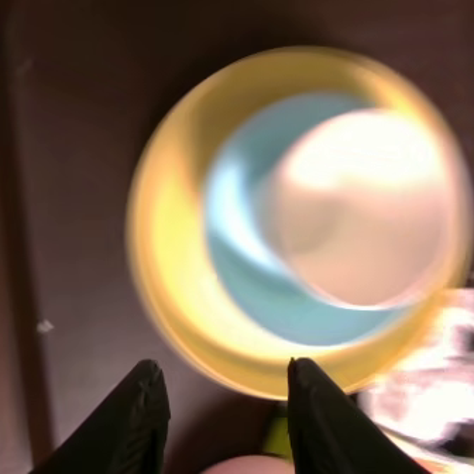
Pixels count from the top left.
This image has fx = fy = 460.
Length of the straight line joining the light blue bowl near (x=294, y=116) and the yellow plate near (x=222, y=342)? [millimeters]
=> They're about 123 mm apart.
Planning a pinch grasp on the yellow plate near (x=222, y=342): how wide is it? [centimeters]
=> Around 20.1 cm, I'd say.
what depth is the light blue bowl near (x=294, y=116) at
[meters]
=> Roughly 0.232 m from the viewpoint.
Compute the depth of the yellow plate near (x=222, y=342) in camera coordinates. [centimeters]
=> The yellow plate near (x=222, y=342) sits about 24.4 cm away.
